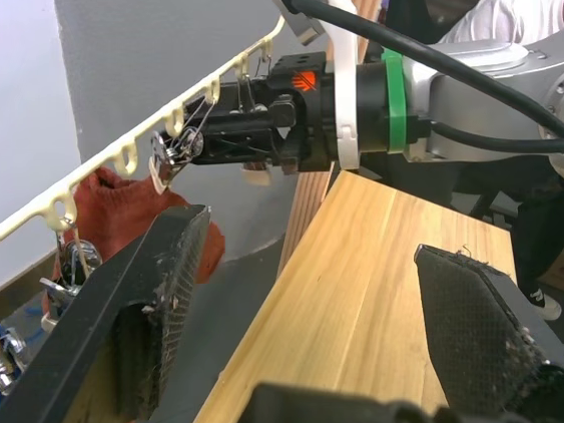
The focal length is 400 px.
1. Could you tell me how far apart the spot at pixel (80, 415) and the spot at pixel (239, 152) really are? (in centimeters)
17.4 cm or so.
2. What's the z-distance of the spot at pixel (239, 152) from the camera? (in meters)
Close to 0.223 m.
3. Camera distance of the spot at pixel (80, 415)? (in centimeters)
Around 6.1 cm.
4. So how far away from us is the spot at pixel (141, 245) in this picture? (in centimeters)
Close to 7.6 cm.
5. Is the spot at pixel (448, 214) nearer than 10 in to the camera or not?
no
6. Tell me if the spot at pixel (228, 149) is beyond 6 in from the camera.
yes
